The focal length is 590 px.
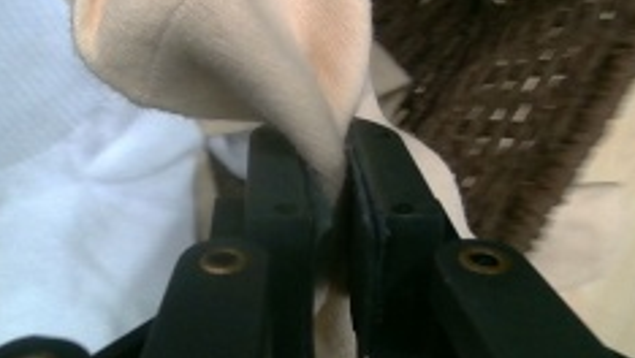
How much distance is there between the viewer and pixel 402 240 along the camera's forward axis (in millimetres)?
75

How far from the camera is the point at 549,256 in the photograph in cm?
30.3

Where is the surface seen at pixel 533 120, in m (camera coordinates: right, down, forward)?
(0.068, -0.019, 0.192)

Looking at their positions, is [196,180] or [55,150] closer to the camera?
[55,150]

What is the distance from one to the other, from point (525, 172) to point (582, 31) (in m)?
0.059

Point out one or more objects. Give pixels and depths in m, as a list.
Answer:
- white sock [14, 142]: 0.195 m

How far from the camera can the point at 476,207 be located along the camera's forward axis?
187 millimetres

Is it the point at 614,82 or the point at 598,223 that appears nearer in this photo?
the point at 614,82

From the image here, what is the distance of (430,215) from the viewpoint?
0.246 ft

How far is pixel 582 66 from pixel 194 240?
0.147 metres

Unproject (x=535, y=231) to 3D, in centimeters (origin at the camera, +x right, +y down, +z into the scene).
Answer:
(5.9, 1.4, 16.7)

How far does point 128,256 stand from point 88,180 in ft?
0.103

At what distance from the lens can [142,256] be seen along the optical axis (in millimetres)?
215

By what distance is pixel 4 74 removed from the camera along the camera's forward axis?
0.185 metres

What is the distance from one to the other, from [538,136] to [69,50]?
154 millimetres

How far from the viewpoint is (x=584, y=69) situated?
0.187 m

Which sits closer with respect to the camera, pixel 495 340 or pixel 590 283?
pixel 495 340

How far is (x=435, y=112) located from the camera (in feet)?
0.798
